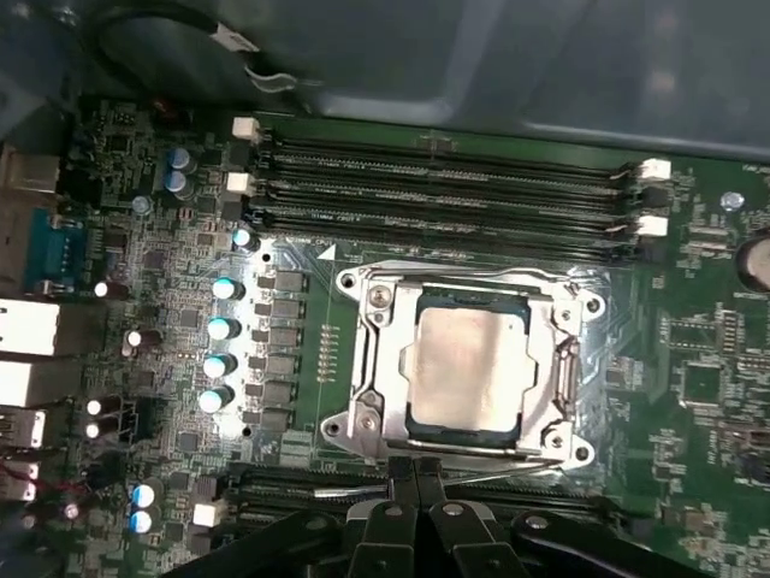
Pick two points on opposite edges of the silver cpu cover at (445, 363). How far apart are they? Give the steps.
Actual size ≈ 8.3 cm
Edge pixels: (355, 357), (578, 374)
Size in the image = √((578 − 355)² + (374 − 357)²) = 224 px
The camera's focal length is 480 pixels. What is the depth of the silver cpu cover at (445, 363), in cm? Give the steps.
Depth = focal length × actual size / size in the image = 480 × 8.3 / 224 = 17.8 cm
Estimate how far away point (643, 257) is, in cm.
16.8
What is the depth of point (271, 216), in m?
0.177
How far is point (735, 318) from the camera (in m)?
0.183
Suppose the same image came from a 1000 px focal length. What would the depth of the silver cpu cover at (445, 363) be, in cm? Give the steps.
Depth = focal length × actual size / size in the image = 1000 × 8.3 / 224 = 37.1 cm
